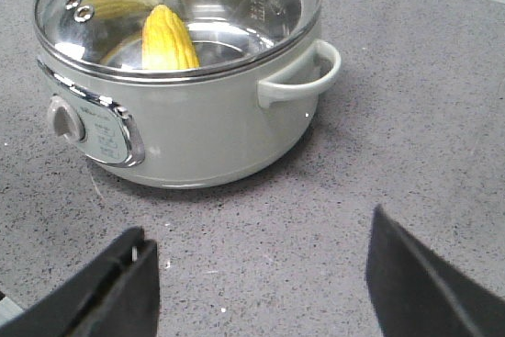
Suppose the image is cut in two down the middle and only the left piece is saved. Is the lid in the saved piece?
Yes.
To push the corn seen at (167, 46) off the farther of the photo's left and right edges, which side of it do I poke, left or right?
Left.
Judging by the camera image, is 'the gripper is not to the left of the lid' false or true?
True.
Which gripper side, right or left, should face away from the corn for a sideways push, as the camera sees it?
Right.
